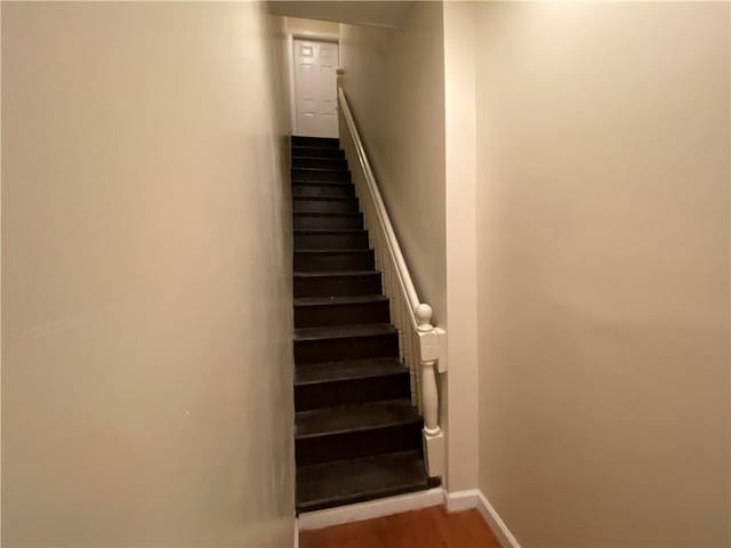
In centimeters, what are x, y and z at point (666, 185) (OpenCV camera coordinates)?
(65, -19, 72)

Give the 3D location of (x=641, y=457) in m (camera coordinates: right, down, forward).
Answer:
(0.67, 0.45, 0.81)

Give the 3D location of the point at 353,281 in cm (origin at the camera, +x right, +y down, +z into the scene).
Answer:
(-9, 6, 246)

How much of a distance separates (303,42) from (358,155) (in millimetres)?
2626

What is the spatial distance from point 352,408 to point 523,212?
1.35 m

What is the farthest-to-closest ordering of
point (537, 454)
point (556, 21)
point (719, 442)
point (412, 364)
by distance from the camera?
point (412, 364) → point (537, 454) → point (556, 21) → point (719, 442)

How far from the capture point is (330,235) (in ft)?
9.30

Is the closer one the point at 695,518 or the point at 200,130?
the point at 200,130

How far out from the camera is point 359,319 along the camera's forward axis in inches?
89.3

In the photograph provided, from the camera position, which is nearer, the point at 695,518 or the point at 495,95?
the point at 695,518

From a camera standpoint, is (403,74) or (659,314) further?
(403,74)

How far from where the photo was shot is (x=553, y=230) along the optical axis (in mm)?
1062

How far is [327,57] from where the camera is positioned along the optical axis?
462 centimetres

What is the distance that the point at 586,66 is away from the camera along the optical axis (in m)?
0.91

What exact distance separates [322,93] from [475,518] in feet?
16.3

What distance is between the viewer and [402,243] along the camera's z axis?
81.7 inches

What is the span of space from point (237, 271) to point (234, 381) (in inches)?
7.4

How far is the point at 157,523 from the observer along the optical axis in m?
0.27

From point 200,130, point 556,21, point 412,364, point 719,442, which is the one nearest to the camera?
point 200,130

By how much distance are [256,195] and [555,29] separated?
1.03 metres

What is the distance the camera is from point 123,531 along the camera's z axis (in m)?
0.23

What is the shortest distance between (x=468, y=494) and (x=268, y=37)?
225 centimetres

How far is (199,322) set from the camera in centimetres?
38
